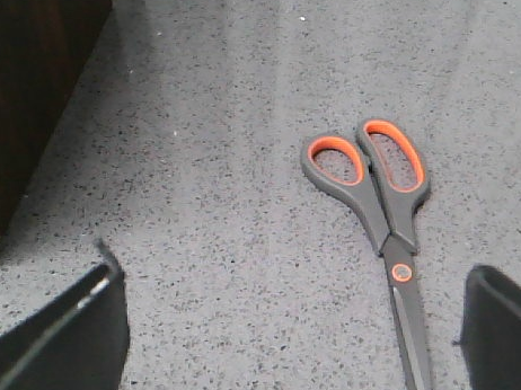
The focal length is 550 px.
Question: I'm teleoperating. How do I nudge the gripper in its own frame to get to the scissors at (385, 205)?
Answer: Right by 5.1 centimeters, then down by 7.5 centimeters, then forward by 19.7 centimeters.

